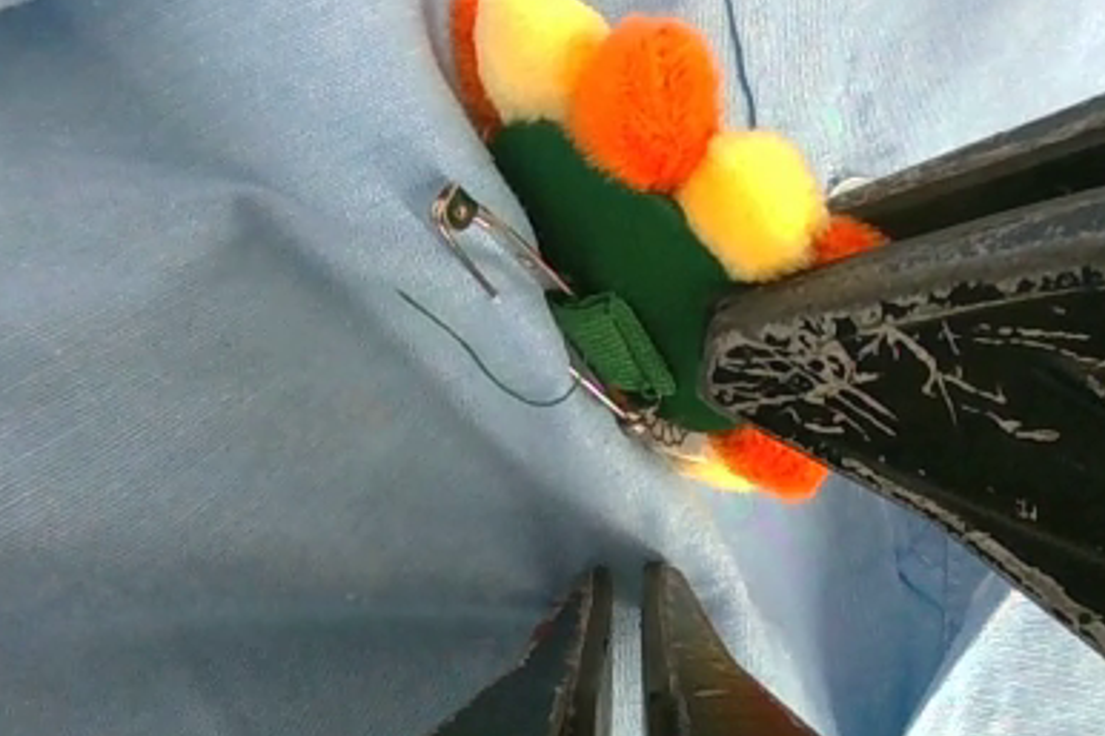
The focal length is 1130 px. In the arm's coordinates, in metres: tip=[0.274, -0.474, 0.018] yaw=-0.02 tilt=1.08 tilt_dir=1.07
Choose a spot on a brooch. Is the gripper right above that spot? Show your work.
Brooch: pixel (636, 153)
Where the gripper would land: (624, 597)
Error right in the picture ≈ -0.029 m
Error up in the picture ≈ 0.046 m
Picture right, in the arm's axes = (cos(yaw), sin(yaw)) = (cos(-0.02), sin(-0.02)) = (1.000, -0.020)
Picture up, in the arm's axes = (-sin(yaw), cos(yaw)) = (0.020, 1.000)
Move = error right * picture right + error up * picture up = -0.029 * (1.000, -0.020) + 0.046 * (0.020, 1.000) = (-0.028, 0.047) m
Goal = tip + move = (0.274, -0.474) + (-0.028, 0.047) = (0.246, -0.427) m
Length of the move = sqrt((-0.028)^2 + 0.047^2) = 0.055 m
Lined up (within 0.02 m)? 0.055 >= 0.02, so no
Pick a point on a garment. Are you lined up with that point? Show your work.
Garment: pixel (110, 339)
Where the gripper would land: (624, 597)
Error right in the picture ≈ -0.066 m
Error up in the picture ≈ 0.030 m
Picture right, in the arm's axes = (cos(yaw), sin(yaw)) = (cos(-0.02), sin(-0.02)) = (1.000, -0.020)
Picture up, in the arm's axes = (-sin(yaw), cos(yaw)) = (0.020, 1.000)
Move = error right * picture right + error up * picture up = -0.066 * (1.000, -0.020) + 0.030 * (0.020, 1.000) = (-0.065, 0.031) m
Goal = tip + move = (0.274, -0.474) + (-0.065, 0.031) = (0.209, -0.443) m
Length of the move = sqrt((-0.065)^2 + 0.031^2) = 0.072 m
Lined up (within 0.02 m)? 0.072 >= 0.02, so no
